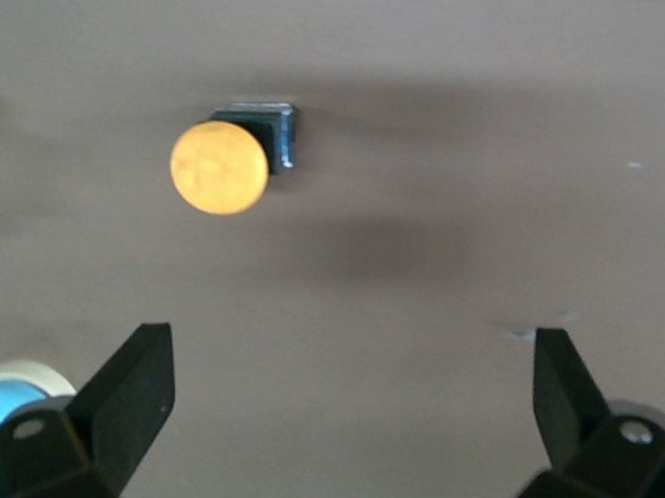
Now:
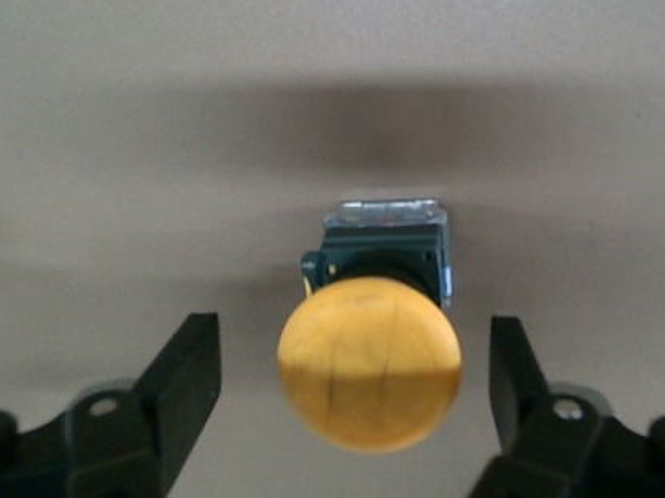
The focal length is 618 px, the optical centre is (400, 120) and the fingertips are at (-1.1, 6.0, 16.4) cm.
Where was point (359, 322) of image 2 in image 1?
[211, 141]
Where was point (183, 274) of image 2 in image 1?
[132, 144]
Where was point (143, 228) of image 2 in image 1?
[106, 113]
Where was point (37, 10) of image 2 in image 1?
out of view
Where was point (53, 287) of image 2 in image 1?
[46, 148]
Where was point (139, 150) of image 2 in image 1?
[105, 64]
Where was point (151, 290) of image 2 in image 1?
[111, 152]
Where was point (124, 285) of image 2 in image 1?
[94, 149]
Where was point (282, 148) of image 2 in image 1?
[196, 70]
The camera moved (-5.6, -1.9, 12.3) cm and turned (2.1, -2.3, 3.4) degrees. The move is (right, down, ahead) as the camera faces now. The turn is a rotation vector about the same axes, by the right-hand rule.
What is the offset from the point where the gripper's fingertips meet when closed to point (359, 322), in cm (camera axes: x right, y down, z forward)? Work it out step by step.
Match in image 1: (211, 141)
Lens distortion: small
Corrected for the turn = (211, 141) rotated by (-2.1, 2.3, -3.4) degrees = (240, 174)
Disparity in y = 174 - 322 = -148 px
Pixels from centre = 174 - 120 = 54 px
Depth = (focal length * move down - pixels from centre * move ahead) / disparity = (618 * (-1.9) - 54 * 12.3) / (-148) = (-1174.2 - 664.2) / (-148) = -1838.4 / (-148) = 12.4 cm
Right of the camera = (x - centre x) * depth / focal length = (359 - 400) * 12.4 / 618 = -0.8 cm
Down from the camera = (y - centre y) * depth / focal length = (322 - 120) * 12.4 / 618 = 4.1 cm
From the fingertips = (right, down, depth) - fingertips = (-0.8, 4.1, 12.4) - (-1.1, 6.0, 16.4) = (0.3, -1.9, -4.0) cm
If I closed now, would that point be between the fingertips? no
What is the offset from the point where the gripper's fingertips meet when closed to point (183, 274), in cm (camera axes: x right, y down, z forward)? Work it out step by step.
Match in image 1: (132, 144)
Lens distortion: small
Corrected for the turn = (132, 144) rotated by (-2.1, 2.3, -3.4) degrees = (163, 181)
Disparity in y = 181 - 274 = -93 px
Pixels from centre = 181 - 120 = 61 px
Depth = (focal length * move down - pixels from centre * move ahead) / disparity = (618 * (-1.9) - 61 * 12.3) / (-93) = (-1174.2 - 750.3) / (-93) = -1924.5 / (-93) = 20.7 cm
Right of the camera = (x - centre x) * depth / focal length = (183 - 400) * 20.7 / 618 = -7.3 cm
Down from the camera = (y - centre y) * depth / focal length = (274 - 120) * 20.7 / 618 = 5.2 cm
From the fingertips = (right, down, depth) - fingertips = (-7.3, 5.2, 20.7) - (-1.1, 6.0, 16.4) = (-6.2, -0.8, 4.3) cm
If I closed now, would that point be between the fingertips? no
